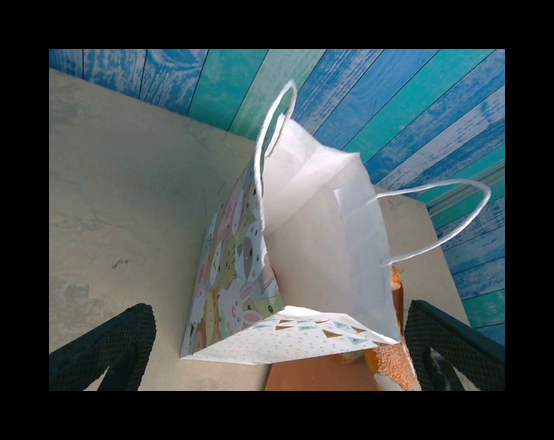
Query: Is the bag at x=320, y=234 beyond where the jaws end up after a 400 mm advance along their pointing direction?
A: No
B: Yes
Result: A
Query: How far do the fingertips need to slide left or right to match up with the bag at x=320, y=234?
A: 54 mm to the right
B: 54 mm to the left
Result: A
